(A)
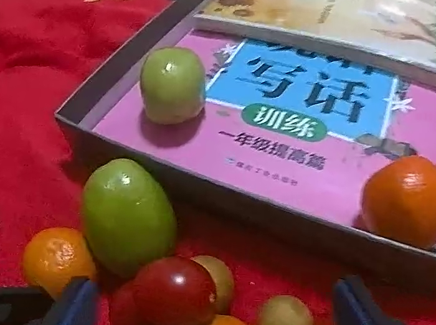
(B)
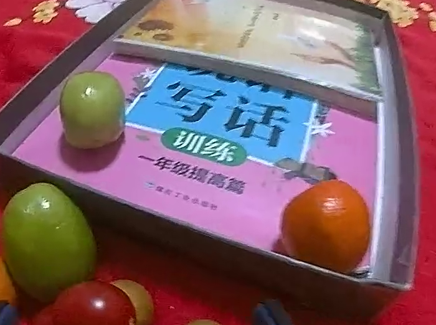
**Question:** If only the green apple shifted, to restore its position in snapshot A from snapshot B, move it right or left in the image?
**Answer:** Right

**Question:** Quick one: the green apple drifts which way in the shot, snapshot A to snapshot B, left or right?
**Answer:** Left

